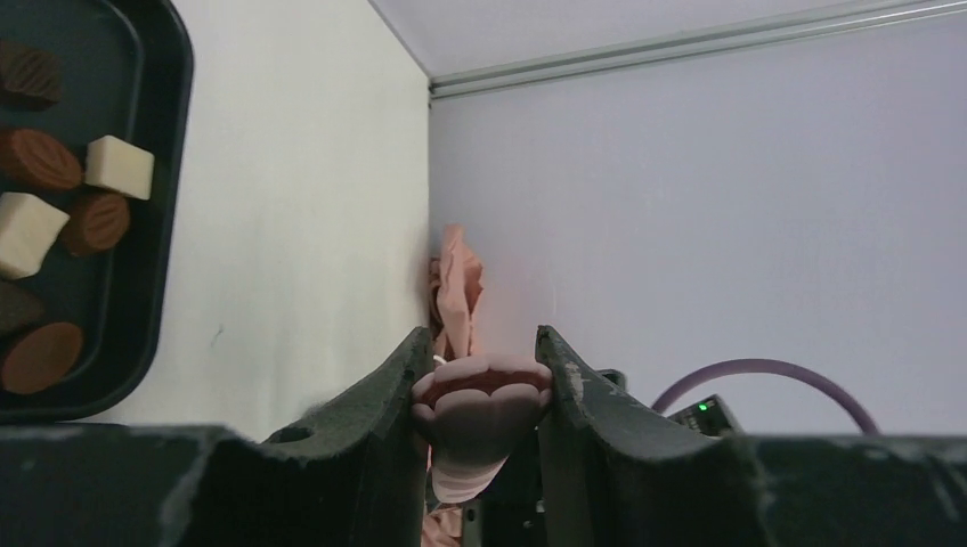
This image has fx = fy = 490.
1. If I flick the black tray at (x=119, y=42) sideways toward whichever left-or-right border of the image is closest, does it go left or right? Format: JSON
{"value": "left"}
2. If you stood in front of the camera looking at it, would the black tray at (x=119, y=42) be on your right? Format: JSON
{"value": "yes"}
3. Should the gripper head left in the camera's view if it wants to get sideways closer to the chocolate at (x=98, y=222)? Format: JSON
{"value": "yes"}
